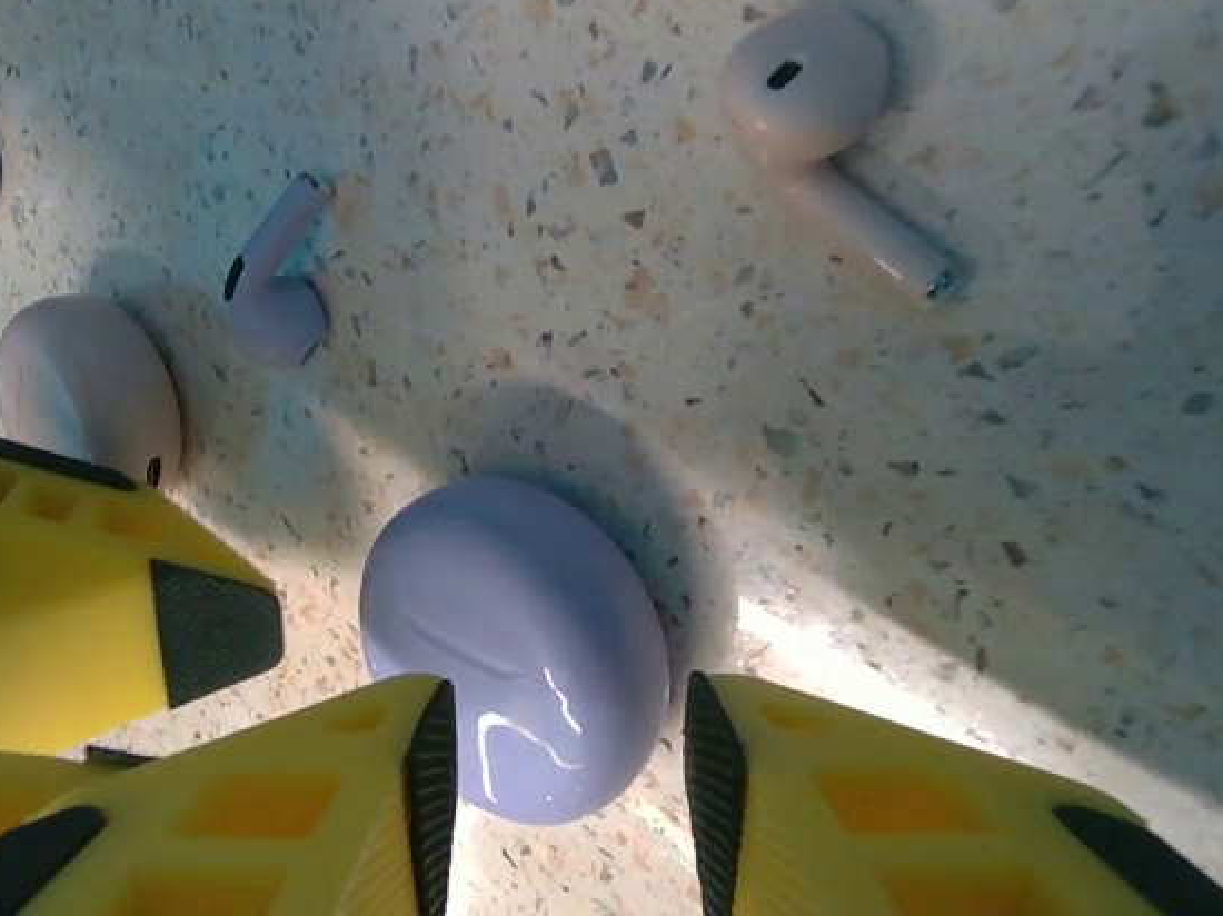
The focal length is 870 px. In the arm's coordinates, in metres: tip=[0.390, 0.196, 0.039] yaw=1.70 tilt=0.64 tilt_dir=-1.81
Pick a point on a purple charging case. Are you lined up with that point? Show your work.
Purple charging case: at (510, 628)
Going straight down, the gripper lands at: (649, 645)
Offset right in the image ≈ -0.015 m
Offset up in the image ≈ 0.002 m
Image right, in the arm's axes = (cos(yaw), sin(yaw)) = (cos(1.70), sin(1.70)) = (-0.129, 0.992)
Image up, in the arm's axes = (-sin(yaw), cos(yaw)) = (-0.992, -0.129)
Move = offset right × image right + offset up × image up = -0.015 × (-0.129, 0.992) + 0.002 × (-0.992, -0.129) = (0.000, -0.015) m
Target = tip + move = (0.390, 0.196) + (0.000, -0.015) = (0.390, 0.181) m
Length of the move = √(0.000² + (-0.015)²) = 0.015 m
Lined up (within 0.02 m)? 0.015 < 0.02, so yes
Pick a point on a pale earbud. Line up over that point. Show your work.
Pale earbud: at (821, 116)
Going straight down, the gripper lands at: (649, 645)
Offset right in the image ≈ 0.018 m
Offset up in the image ≈ 0.061 m
Image right, in the arm's axes = (cos(yaw), sin(yaw)) = (cos(1.70), sin(1.70)) = (-0.129, 0.992)
Image up, in the arm's axes = (-sin(yaw), cos(yaw)) = (-0.992, -0.129)
Move = offset right × image right + offset up × image up = 0.018 × (-0.129, 0.992) + 0.061 × (-0.992, -0.129) = (-0.063, 0.010) m
Target = tip + move = (0.390, 0.196) + (-0.063, 0.010) = (0.327, 0.206) m
Length of the move = √((-0.063)² + 0.010²) = 0.064 m
Already lined up (within 0.02 m)? 0.064 ≥ 0.02, so no
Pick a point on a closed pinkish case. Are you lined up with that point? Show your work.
Closed pinkish case: at (87, 383)
Going straight down, the gripper lands at: (649, 645)
Offset right in the image ≈ -0.122 m
Offset up in the image ≈ 0.019 m
Image right, in the arm's axes = (cos(yaw), sin(yaw)) = (cos(1.70), sin(1.70)) = (-0.129, 0.992)
Image up, in the arm's axes = (-sin(yaw), cos(yaw)) = (-0.992, -0.129)
Move = offset right × image right + offset up × image up = -0.122 × (-0.129, 0.992) + 0.019 × (-0.992, -0.129) = (-0.003, -0.123) m
Target = tip + move = (0.390, 0.196) + (-0.003, -0.123) = (0.387, 0.073) m
Length of the move = √((-0.003)² + (-0.123)²) = 0.123 m
Lined up (within 0.02 m)? 0.123 ≥ 0.02, so no
